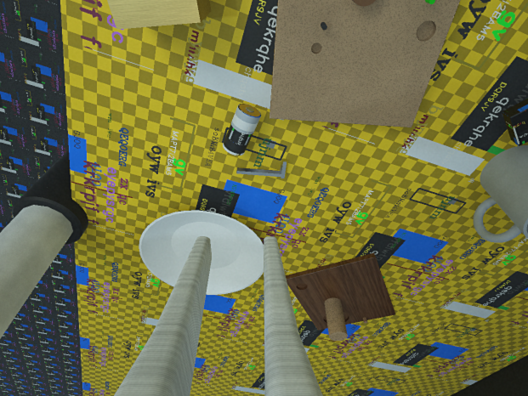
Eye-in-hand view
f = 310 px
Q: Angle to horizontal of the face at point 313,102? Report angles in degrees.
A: 0°
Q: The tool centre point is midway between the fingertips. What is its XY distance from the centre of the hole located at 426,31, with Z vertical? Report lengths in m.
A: 0.16 m
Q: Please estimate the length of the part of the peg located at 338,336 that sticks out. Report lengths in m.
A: 0.06 m
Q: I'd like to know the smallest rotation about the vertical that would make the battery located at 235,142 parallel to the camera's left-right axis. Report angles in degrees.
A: 67°
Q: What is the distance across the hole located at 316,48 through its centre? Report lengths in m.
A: 0.01 m
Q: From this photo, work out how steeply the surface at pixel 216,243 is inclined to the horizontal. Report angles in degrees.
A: 0°
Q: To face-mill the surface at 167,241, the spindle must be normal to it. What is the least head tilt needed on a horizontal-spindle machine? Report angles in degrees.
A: 67°
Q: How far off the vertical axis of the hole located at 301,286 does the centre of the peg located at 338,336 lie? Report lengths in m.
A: 0.07 m
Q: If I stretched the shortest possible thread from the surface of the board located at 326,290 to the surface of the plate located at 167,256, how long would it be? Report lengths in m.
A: 0.05 m
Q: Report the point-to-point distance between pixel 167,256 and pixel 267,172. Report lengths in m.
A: 0.22 m
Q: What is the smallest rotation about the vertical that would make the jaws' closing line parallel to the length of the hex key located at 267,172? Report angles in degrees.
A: 3°
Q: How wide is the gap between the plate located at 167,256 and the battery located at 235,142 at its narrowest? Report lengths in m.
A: 0.09 m
